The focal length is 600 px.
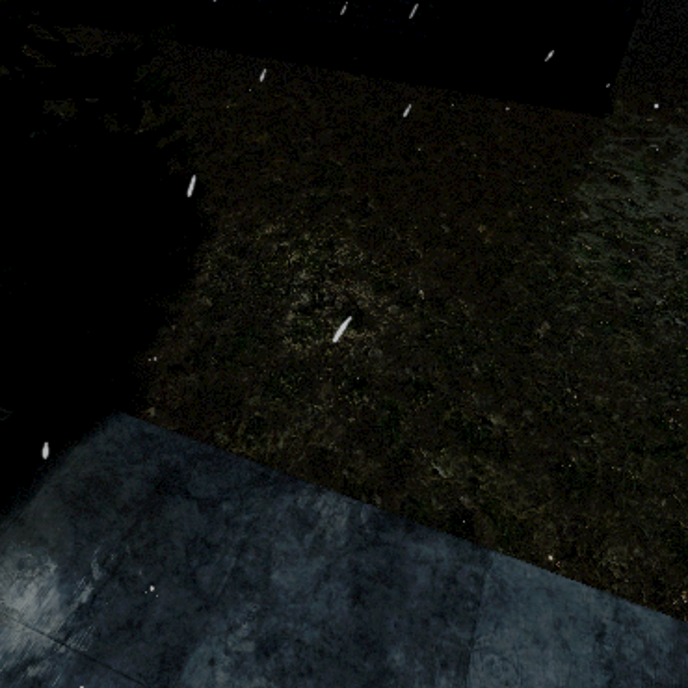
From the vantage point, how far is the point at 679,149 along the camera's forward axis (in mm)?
7156

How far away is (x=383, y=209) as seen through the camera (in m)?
5.94

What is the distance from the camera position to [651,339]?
4.86 m

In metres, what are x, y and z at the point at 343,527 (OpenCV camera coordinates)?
(-0.01, 1.01, 3.47)

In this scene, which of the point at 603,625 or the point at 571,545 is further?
the point at 571,545

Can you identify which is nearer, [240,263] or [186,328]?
[186,328]

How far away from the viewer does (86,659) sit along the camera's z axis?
116 inches

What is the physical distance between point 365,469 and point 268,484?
646 millimetres

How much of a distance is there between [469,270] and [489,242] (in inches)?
20.0

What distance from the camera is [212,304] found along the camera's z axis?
15.9ft

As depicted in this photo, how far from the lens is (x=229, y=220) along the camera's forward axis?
5.67 meters

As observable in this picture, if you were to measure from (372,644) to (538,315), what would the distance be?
2.95 metres

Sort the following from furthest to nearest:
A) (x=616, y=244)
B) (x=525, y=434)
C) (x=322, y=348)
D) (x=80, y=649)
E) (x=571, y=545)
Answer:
1. (x=616, y=244)
2. (x=322, y=348)
3. (x=525, y=434)
4. (x=571, y=545)
5. (x=80, y=649)

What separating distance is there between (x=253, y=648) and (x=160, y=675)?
17.3 inches

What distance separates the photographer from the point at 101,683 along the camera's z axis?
9.43ft

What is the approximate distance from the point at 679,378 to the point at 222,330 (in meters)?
3.47

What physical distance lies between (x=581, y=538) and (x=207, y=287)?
10.8 feet

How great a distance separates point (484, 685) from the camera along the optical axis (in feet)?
9.81

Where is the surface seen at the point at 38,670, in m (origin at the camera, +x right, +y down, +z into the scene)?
(-1.43, 1.50, 2.89)

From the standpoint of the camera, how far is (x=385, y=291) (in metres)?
5.08

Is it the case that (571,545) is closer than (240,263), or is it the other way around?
(571,545)

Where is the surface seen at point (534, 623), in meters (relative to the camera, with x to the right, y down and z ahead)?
(0.95, 1.38, 3.19)

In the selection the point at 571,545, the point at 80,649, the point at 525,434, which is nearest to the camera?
the point at 80,649
